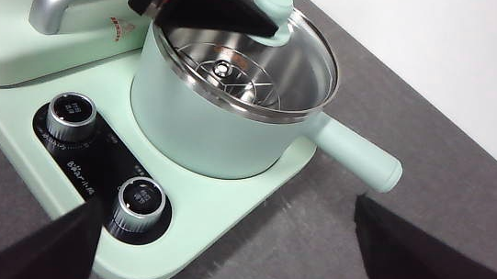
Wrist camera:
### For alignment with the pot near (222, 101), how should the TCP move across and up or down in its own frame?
To line the gripper up with the pot near (222, 101) in its own frame, it should move 0.005 m to the left and 0.022 m down.

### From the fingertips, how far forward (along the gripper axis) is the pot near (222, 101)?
Along where the gripper points, the separation between its tips and the pot near (222, 101) is 0.158 m.

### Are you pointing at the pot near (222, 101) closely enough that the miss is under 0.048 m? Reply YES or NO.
YES.

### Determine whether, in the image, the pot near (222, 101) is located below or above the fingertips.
In the image, the pot near (222, 101) is above the fingertips.

